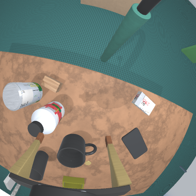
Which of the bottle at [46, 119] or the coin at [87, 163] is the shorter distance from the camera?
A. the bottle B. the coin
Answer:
A
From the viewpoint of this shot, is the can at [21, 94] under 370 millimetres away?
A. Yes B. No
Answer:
A
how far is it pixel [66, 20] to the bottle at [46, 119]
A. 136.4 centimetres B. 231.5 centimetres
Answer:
A
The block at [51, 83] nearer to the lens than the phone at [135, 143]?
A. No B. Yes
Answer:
B
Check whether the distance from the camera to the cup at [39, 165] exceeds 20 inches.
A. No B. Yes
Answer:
A
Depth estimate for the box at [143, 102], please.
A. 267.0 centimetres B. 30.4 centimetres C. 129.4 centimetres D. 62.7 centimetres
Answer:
B
